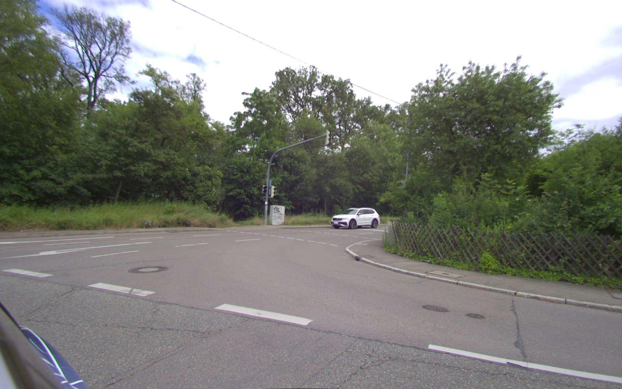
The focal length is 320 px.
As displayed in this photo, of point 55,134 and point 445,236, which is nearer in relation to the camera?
point 445,236

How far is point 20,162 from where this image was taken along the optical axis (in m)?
21.4

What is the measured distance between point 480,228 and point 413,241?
103 inches

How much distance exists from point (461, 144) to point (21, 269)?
13420mm

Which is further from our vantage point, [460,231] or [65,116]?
[65,116]

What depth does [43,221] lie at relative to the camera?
1563 centimetres

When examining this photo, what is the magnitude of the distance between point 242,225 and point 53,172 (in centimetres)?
1268

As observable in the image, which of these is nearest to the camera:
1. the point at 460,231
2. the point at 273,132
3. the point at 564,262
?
the point at 564,262

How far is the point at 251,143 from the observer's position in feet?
105

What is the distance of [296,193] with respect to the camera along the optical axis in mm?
31105

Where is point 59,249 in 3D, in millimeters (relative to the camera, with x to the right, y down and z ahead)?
(-8028, 1767, 10499)

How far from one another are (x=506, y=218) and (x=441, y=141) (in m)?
4.08

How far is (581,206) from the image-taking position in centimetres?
780

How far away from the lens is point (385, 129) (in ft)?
146

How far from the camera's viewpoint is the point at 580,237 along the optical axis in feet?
23.7

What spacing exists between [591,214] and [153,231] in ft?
59.9

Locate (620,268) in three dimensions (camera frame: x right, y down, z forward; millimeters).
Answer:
(6838, 1596, 7040)

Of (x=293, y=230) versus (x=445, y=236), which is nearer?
(x=445, y=236)

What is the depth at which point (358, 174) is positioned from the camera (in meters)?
41.4

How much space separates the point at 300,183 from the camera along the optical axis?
31.2 metres

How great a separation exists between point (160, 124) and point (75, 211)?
8.24 metres

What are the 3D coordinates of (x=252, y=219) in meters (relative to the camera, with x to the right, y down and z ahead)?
(-4.44, 2.11, 26.75)

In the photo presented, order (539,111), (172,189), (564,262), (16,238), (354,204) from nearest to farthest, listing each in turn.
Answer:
(564,262) < (539,111) < (16,238) < (172,189) < (354,204)
